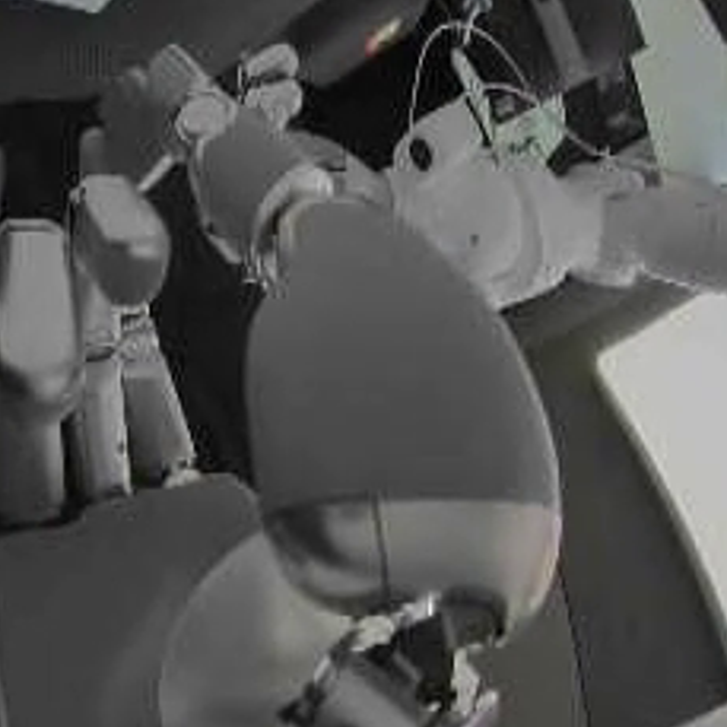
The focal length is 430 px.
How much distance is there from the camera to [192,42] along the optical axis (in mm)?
475

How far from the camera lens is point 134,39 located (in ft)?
1.182

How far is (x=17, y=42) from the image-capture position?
0.215 metres

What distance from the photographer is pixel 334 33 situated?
1444 millimetres

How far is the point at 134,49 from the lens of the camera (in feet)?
1.243

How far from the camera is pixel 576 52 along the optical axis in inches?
43.70

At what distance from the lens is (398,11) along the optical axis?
60.24 inches
